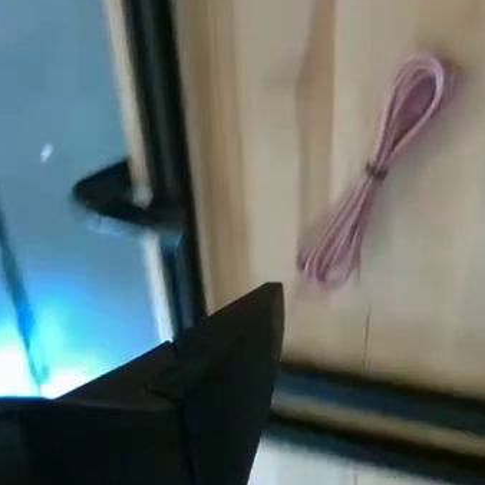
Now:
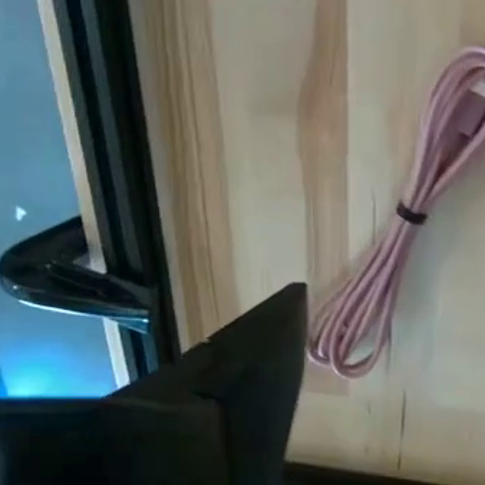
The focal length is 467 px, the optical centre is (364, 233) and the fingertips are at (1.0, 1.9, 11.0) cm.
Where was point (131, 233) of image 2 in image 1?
[169, 169]
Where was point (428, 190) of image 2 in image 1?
[387, 153]
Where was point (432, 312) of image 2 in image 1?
[390, 246]
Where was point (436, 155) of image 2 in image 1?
[394, 130]
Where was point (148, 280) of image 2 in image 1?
[179, 204]
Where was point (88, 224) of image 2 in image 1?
[135, 162]
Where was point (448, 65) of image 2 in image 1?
[404, 64]
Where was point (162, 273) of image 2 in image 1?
[190, 198]
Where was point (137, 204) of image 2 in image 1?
[174, 145]
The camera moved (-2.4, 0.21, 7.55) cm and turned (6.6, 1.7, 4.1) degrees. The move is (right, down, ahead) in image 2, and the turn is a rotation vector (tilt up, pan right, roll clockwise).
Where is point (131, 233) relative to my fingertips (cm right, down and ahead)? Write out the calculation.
Match in image 1: (169, 169)
Lens distortion: small
Without the rotation = (169, 169) rotated by (-6.6, -1.7, -4.1) degrees = (152, 237)
Disparity in x = 152 - 131 = 21 px
Pixels from centre = 152 - 364 = -212 px
Depth = (focal length * move right - pixels from centre * move ahead) / disparity = (467 * (-2.4) - (-212) * 7.55) / 21 = (-1120.8 - (-1600.6)) / 21 = 479.8 / 21 = 22.8 cm
Right of the camera = (x - centre x) * depth / focal length = (131 - 364) * 22.8 / 467 = -11.4 cm
Down from the camera = (y - centre y) * depth / focal length = (233 - 233) * 22.8 / 467 = 0.0 cm
Offset = (right, down, depth) - fingertips = (-11.4, 0.0, 22.8) - (1.0, 1.9, 11.0) = (-12.4, -1.9, 11.8) cm
Between the fingers? no
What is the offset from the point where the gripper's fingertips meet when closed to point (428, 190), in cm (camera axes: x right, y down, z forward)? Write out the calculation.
Match in image 1: (387, 153)
Lens distortion: small
Without the rotation = (387, 153) rotated by (-6.6, -1.7, -4.1) degrees = (369, 207)
Disparity in x = 369 - 428 = -59 px
Pixels from centre = 369 - 364 = 5 px
Depth = (focal length * move right - pixels from centre * move ahead) / disparity = (467 * (-2.4) - 5 * 7.55) / (-59) = (-1120.8 - 37.75) / (-59) = -1158.55 / (-59) = 19.6 cm
Right of the camera = (x - centre x) * depth / focal length = (428 - 364) * 19.6 / 467 = 2.7 cm
Down from the camera = (y - centre y) * depth / focal length = (190 - 233) * 19.6 / 467 = -1.8 cm
Offset = (right, down, depth) - fingertips = (2.7, -1.8, 19.6) - (1.0, 1.9, 11.0) = (1.7, -3.7, 8.6) cm
Between the fingers? no
